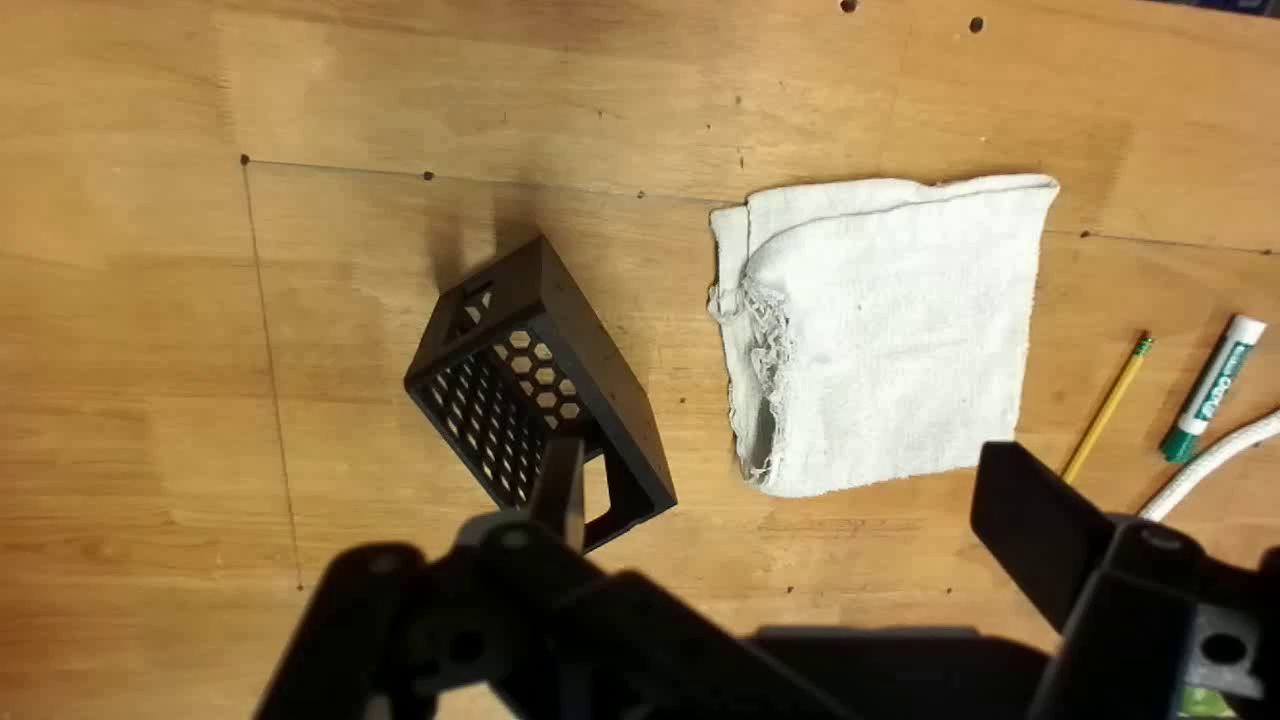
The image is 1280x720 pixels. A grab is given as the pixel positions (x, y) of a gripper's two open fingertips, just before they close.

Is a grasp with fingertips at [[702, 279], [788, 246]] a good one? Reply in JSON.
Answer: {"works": false, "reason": "slips"}

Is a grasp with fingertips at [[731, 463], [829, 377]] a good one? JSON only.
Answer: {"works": true}

